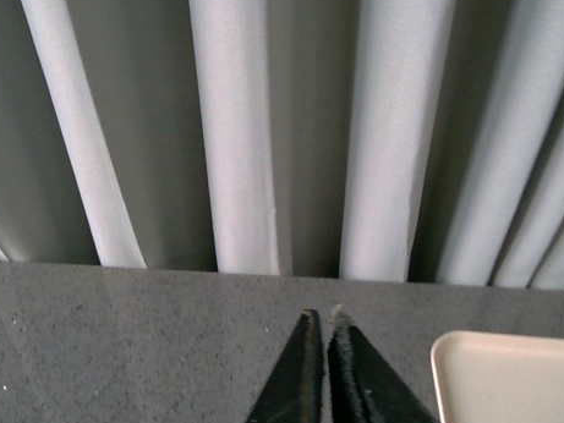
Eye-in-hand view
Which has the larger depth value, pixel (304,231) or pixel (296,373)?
pixel (304,231)
